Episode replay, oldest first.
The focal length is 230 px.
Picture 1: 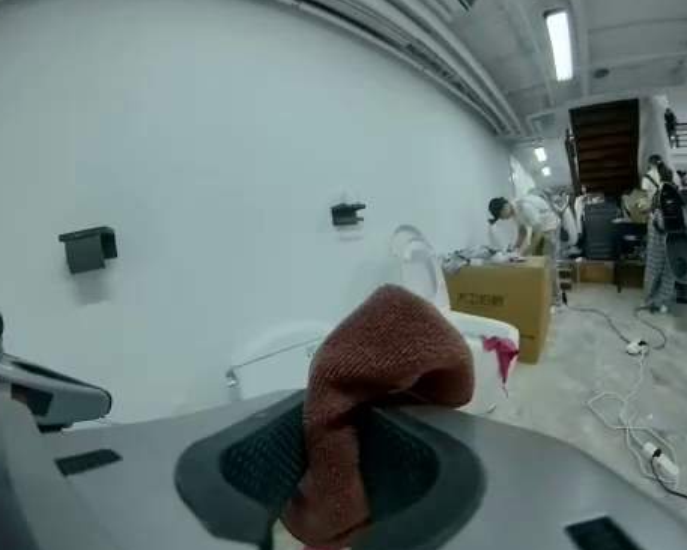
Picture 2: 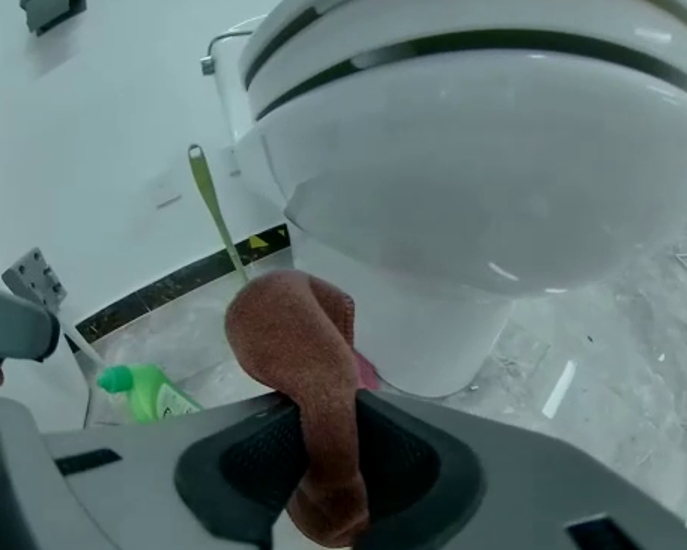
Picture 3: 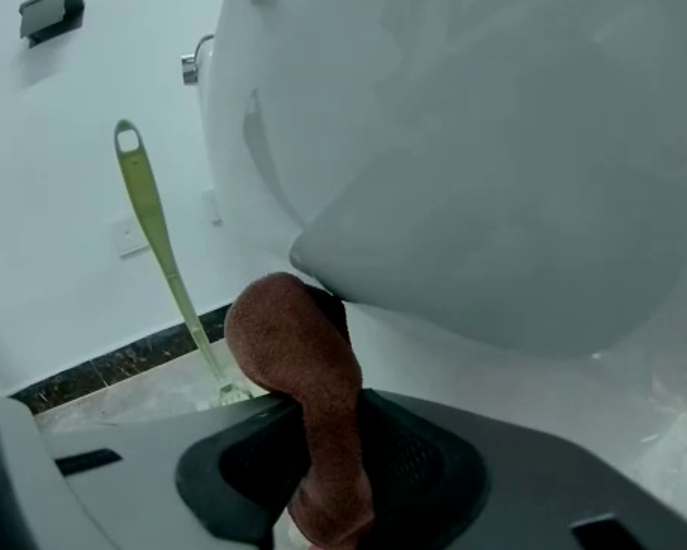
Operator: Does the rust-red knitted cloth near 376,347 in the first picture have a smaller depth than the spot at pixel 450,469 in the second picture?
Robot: nope
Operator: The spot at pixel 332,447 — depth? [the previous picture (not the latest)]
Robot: 80 mm
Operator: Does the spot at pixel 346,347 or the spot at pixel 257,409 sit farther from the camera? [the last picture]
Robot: the spot at pixel 346,347
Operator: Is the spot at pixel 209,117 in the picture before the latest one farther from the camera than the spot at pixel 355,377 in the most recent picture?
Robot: yep
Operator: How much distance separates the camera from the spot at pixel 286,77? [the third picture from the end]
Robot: 991 mm
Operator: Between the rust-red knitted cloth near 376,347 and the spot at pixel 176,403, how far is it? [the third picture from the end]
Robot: 1050 mm
